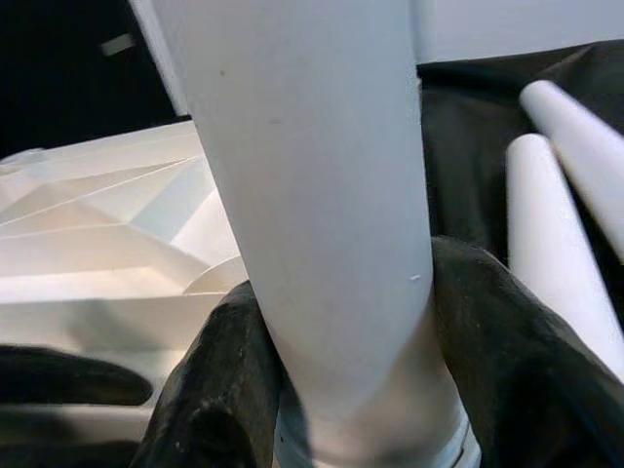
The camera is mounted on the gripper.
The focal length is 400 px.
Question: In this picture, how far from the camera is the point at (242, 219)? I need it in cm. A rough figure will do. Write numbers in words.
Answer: six centimetres

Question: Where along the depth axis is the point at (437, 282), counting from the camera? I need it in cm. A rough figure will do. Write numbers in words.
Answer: seven centimetres

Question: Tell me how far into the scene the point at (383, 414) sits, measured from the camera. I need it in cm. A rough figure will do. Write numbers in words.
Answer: eight centimetres

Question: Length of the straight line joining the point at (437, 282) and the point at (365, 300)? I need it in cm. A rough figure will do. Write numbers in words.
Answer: two centimetres

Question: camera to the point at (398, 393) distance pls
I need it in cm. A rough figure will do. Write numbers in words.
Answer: seven centimetres

